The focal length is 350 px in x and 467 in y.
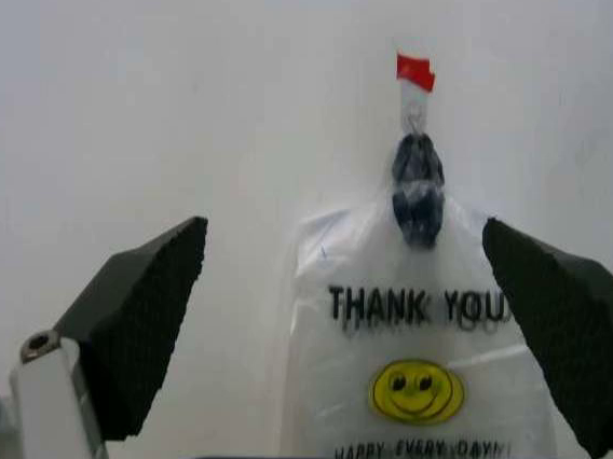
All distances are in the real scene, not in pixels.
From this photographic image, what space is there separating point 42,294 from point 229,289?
0.638 feet

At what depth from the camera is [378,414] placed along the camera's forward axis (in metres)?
0.438

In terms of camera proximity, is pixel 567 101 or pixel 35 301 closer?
pixel 35 301

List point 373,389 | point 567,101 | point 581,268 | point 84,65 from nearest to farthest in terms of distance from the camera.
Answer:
point 581,268, point 84,65, point 373,389, point 567,101

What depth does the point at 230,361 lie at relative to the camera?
0.431m

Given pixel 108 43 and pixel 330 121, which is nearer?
pixel 108 43

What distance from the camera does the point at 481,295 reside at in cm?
45.3

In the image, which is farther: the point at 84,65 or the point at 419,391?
the point at 419,391

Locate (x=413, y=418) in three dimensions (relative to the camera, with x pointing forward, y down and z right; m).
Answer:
(0.446, 0.183, 0.139)

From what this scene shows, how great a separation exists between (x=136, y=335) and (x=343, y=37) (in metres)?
0.418

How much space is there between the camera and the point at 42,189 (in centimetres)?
36.9

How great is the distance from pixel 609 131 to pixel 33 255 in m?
0.829

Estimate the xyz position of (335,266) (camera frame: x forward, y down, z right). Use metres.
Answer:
(0.426, 0.034, 0.035)

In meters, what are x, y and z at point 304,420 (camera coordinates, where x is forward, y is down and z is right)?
(0.414, 0.170, -0.002)

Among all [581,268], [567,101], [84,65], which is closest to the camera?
[581,268]

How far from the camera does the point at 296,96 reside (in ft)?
1.414

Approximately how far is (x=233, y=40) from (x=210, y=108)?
6.5 cm

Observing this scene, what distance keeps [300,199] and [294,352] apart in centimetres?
14.0

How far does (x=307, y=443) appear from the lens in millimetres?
413

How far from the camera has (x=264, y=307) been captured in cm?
43.8

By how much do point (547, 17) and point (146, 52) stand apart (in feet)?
1.869

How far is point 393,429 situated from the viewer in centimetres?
44.2

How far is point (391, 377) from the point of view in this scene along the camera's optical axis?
444mm
